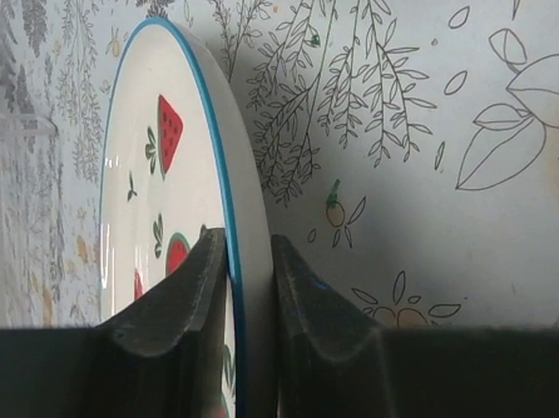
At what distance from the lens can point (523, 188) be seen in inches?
4.55

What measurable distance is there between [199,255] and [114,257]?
16.6 cm

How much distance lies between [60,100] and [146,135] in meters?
0.147

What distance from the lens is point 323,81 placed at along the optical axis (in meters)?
0.154

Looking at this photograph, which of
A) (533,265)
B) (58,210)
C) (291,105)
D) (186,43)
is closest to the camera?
(533,265)

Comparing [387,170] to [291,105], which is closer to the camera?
[387,170]

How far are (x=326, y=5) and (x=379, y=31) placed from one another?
2.2 cm

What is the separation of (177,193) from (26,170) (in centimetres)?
28.8

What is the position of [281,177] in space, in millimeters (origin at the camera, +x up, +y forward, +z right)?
(12, 177, 1)

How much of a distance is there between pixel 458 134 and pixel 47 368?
114 millimetres

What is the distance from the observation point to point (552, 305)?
0.116 metres

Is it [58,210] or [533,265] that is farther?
[58,210]

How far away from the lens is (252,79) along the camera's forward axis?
0.587ft

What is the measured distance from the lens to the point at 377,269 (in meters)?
0.153

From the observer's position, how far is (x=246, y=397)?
10.4 cm

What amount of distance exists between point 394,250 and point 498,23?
6.7 cm

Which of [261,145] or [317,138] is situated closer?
[317,138]

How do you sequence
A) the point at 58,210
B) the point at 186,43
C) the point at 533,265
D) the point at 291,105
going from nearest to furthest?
the point at 533,265 → the point at 186,43 → the point at 291,105 → the point at 58,210

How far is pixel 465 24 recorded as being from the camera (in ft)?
0.384

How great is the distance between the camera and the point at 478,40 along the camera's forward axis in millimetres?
116

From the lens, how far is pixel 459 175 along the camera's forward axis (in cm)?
12.7

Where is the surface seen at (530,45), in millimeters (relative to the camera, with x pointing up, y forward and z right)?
(36, 108, 55)

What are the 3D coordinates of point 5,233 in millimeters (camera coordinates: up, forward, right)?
(-29, 558, -320)
